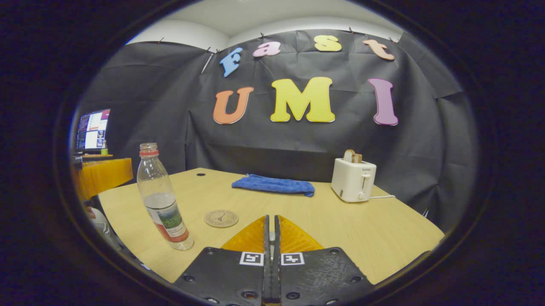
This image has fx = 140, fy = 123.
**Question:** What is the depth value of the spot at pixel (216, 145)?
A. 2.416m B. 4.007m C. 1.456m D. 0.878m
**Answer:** D

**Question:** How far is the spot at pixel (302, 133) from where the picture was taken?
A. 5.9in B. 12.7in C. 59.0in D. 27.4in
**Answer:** D

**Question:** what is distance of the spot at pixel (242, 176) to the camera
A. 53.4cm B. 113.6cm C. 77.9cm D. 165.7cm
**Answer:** C

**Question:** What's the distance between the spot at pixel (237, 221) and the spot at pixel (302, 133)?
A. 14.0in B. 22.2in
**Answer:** B

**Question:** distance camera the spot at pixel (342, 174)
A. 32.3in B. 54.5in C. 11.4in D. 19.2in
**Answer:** D

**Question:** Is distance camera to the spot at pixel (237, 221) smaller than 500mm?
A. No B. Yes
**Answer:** B

